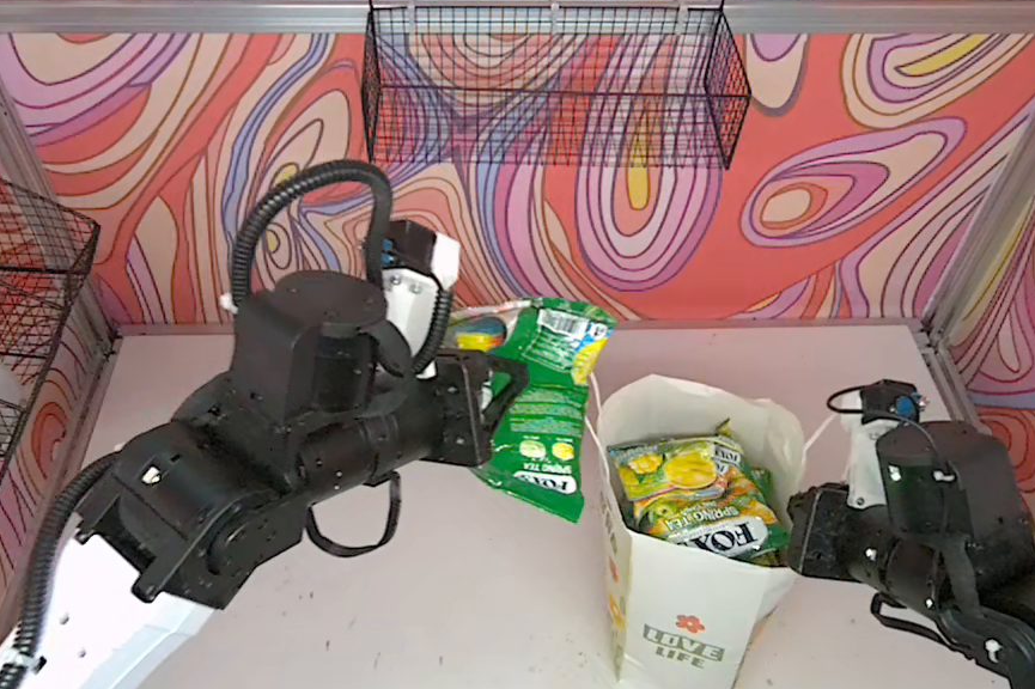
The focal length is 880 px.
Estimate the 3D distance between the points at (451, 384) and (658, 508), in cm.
35.1
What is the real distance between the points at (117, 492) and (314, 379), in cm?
10.6
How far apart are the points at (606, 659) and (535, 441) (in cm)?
41.3
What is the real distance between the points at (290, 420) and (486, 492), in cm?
23.2
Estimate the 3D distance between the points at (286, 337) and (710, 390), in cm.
51.9
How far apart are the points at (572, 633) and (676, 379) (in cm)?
30.5
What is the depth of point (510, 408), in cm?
59.7
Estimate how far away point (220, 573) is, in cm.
41.1
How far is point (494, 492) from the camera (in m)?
0.630
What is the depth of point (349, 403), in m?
0.449
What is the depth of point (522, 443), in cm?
59.1
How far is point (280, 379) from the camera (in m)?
0.411
